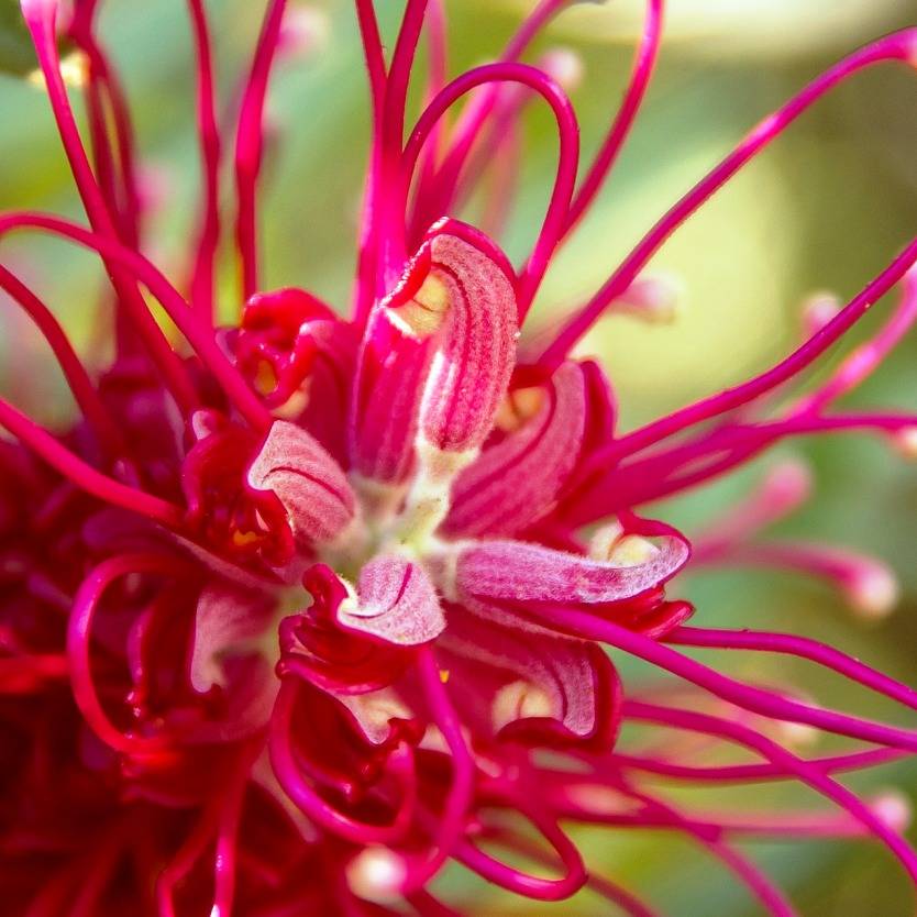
* **depth at the curled petal near (460, 332):** 8.1 cm.
* **the pink filament near (755, 770) distance from viewpoint:** 8.5 cm.
* **dist the hooked style tip near (376, 874) to the yellow anther near (620, 547):** 1.5 cm.
